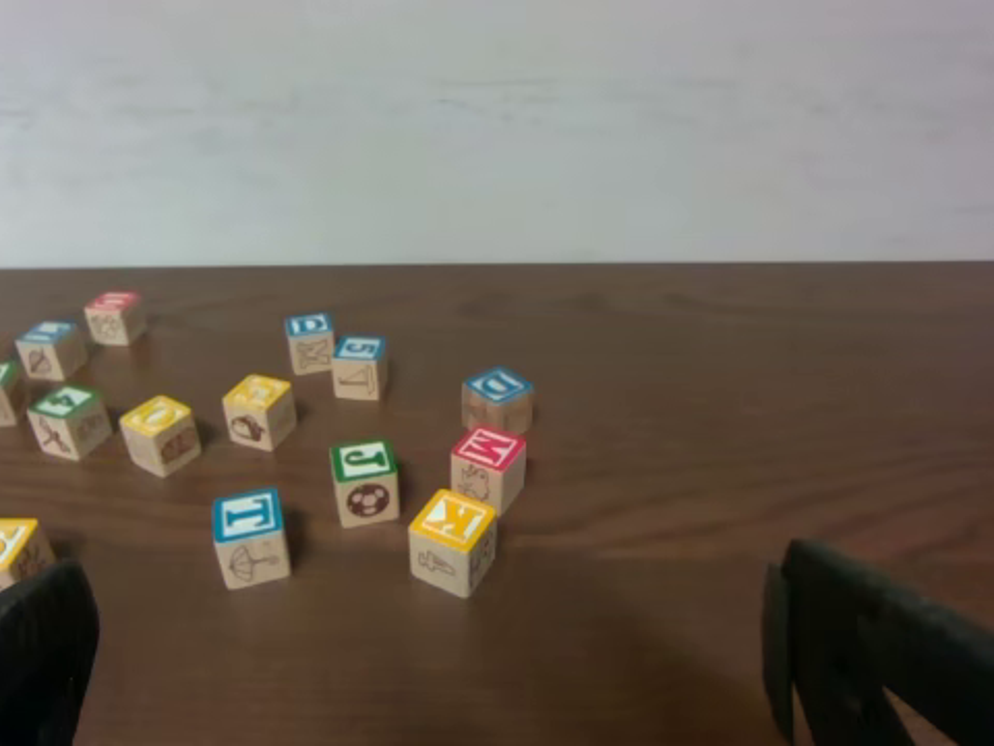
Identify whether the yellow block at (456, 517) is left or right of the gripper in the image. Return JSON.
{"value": "right"}
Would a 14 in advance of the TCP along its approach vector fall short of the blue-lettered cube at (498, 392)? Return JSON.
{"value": false}
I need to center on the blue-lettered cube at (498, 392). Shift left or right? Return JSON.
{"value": "right"}
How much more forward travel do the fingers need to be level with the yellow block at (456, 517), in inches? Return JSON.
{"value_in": 6.8}
